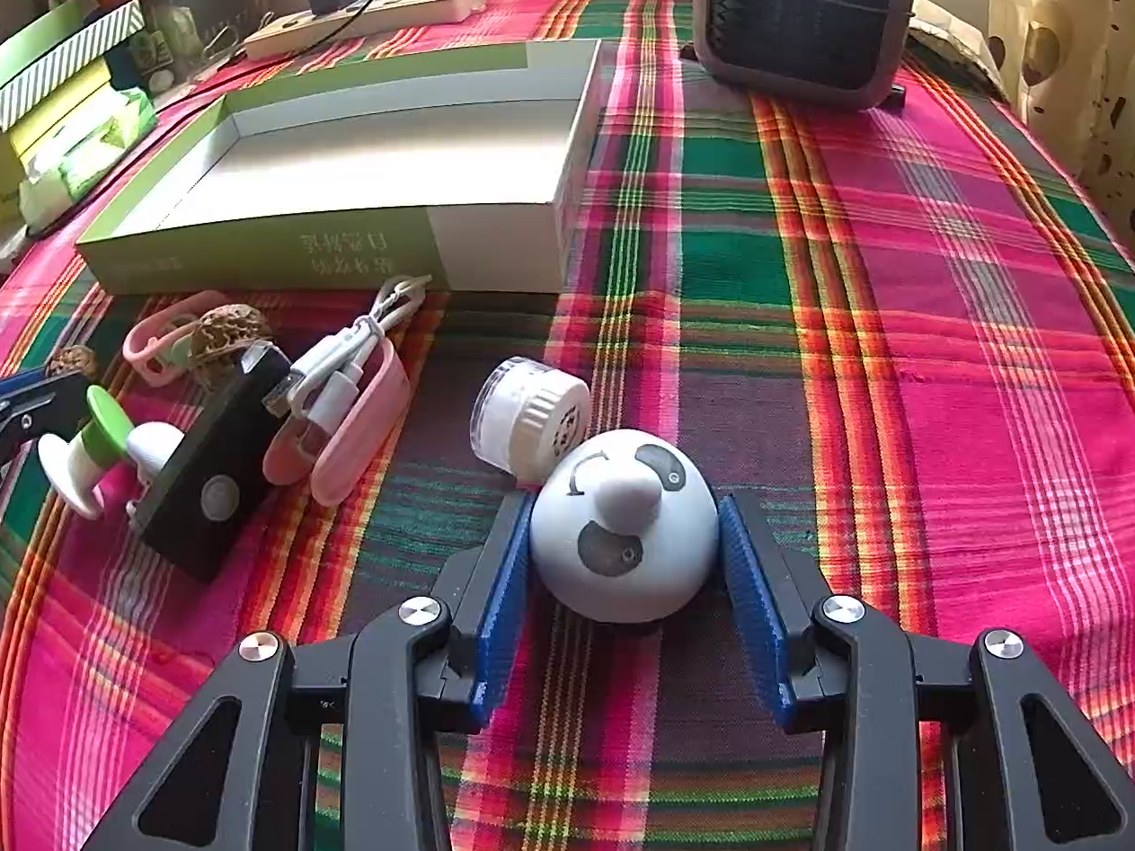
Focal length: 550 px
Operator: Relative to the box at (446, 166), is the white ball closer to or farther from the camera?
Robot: closer
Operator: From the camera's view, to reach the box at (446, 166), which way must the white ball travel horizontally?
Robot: left
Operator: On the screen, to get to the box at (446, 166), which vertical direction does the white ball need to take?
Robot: up
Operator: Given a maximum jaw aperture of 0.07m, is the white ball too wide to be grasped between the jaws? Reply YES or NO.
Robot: NO
